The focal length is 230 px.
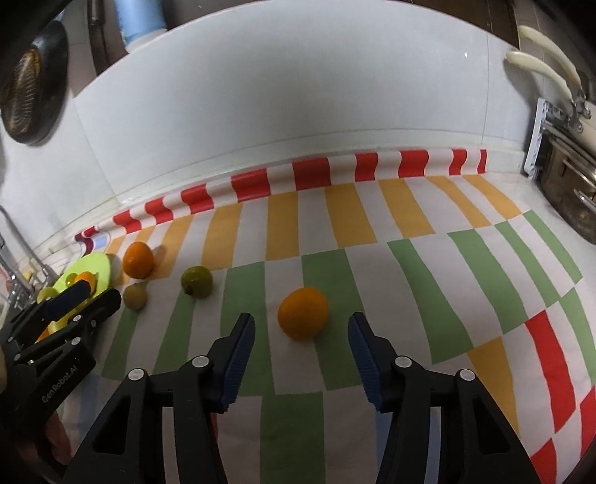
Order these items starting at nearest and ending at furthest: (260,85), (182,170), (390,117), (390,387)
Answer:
1. (390,387)
2. (260,85)
3. (390,117)
4. (182,170)

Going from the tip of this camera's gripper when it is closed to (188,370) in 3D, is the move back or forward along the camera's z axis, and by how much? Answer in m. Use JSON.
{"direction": "back", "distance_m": 0.062}

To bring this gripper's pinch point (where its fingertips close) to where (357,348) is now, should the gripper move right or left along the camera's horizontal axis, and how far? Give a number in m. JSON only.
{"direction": "right", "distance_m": 0.025}

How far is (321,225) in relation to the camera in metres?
0.227

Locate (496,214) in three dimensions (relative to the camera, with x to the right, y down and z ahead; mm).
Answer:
(234, -50, 198)

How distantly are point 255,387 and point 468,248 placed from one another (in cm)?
21.5

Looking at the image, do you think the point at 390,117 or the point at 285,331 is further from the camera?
the point at 390,117

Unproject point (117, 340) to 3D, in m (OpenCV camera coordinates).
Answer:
(-0.181, 0.083, 0.160)

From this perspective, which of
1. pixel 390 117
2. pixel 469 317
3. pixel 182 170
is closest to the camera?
pixel 469 317

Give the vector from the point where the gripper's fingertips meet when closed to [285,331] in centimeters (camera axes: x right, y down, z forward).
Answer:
(-1.2, 1.2, 1.3)

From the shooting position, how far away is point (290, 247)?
8.34 inches

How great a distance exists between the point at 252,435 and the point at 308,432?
1.37 inches

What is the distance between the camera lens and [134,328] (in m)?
0.169

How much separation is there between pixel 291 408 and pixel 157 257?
0.222 m

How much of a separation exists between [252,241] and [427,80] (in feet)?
0.959

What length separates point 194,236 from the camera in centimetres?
24.9

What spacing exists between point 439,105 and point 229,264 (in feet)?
1.069

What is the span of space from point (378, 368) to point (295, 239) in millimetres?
158

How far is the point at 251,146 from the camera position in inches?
9.94

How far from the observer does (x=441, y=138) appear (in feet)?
0.807

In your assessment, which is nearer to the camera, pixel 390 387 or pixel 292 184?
pixel 390 387

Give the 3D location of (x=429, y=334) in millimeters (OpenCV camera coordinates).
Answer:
(88, 54, 134)

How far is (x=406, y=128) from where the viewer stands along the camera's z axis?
0.800 feet

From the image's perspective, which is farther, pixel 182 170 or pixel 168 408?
pixel 182 170

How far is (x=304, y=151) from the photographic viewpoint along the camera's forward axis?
0.846 feet

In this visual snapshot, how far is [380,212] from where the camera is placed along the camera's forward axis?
0.748 feet

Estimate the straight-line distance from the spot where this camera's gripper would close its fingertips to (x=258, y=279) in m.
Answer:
0.074
